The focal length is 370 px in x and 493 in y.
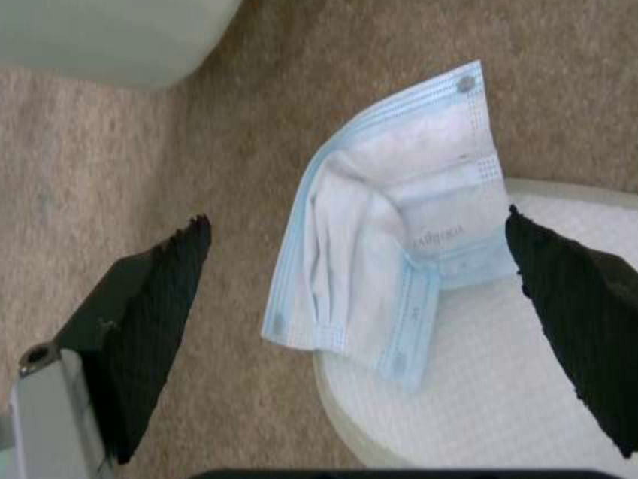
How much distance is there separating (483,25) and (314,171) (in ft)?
0.353

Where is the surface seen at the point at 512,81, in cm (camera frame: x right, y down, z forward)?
(9.9, -6.1, 18.1)

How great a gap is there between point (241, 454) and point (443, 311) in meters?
0.145

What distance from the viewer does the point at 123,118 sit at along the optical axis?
0.319 m

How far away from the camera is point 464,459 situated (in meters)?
0.169

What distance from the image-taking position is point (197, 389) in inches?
10.03

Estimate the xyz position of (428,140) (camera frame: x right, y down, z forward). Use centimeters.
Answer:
(5.7, -3.9, 18.7)

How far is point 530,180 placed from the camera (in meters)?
0.168

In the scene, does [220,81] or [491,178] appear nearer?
[491,178]

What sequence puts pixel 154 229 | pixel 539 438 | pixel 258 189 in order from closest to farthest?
pixel 539 438, pixel 258 189, pixel 154 229

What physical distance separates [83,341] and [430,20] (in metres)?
0.201

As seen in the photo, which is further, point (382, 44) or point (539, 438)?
point (382, 44)

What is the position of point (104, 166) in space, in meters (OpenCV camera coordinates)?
(-0.189, -0.048, 0.326)

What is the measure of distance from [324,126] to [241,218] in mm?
74

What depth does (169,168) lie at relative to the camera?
11.37 inches

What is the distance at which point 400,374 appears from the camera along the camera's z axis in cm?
16.2

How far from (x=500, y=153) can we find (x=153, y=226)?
0.815 feet

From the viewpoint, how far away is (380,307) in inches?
6.33

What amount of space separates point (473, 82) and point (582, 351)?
12.4 cm

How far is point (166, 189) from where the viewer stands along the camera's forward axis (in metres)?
0.288

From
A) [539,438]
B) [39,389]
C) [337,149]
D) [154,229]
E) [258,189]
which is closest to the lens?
[39,389]

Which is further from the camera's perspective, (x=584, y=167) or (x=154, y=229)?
(x=154, y=229)

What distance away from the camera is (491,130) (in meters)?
0.184
